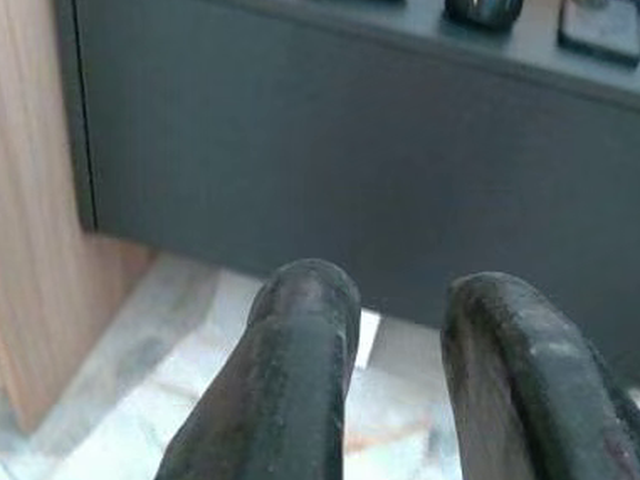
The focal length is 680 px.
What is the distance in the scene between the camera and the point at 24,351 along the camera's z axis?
2.553ft

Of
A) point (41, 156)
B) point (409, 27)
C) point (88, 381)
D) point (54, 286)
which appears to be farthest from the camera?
point (88, 381)

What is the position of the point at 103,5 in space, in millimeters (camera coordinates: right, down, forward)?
(-202, -218, 634)

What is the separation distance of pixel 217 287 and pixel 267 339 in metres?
1.04

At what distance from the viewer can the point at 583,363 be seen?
69mm

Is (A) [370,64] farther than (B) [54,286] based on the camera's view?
No

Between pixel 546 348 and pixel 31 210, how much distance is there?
720 mm

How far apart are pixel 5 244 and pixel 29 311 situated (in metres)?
0.12

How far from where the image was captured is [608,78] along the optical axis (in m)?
0.58

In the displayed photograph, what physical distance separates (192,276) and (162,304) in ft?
0.26

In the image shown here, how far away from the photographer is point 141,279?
1074 mm

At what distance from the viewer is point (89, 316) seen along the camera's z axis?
92.0cm

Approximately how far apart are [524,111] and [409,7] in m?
0.14

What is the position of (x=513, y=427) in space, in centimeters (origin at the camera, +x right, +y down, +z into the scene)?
(1.9, 1.9, 6.6)

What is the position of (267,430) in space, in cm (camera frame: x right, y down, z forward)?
(-0.5, 1.7, 6.0)

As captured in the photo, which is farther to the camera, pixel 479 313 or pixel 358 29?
pixel 358 29

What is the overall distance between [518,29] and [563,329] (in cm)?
60.2

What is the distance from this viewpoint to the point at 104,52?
0.67 meters

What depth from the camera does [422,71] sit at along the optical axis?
0.60m

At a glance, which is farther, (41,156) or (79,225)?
(79,225)

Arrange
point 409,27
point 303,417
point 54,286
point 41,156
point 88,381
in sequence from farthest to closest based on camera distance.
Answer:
point 88,381, point 54,286, point 41,156, point 409,27, point 303,417

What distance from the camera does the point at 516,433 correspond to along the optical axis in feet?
0.21

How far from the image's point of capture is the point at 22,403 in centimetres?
80.9
